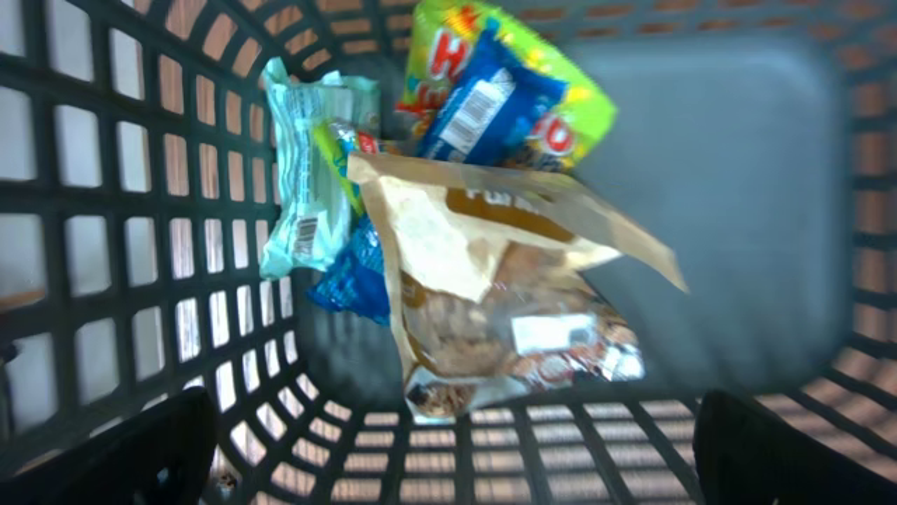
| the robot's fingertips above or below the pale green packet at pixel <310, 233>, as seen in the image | below |
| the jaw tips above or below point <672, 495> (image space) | above |
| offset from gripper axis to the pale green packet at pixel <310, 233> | 79 millimeters left, 31 millimeters down |
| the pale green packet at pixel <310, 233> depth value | 259 millimeters |
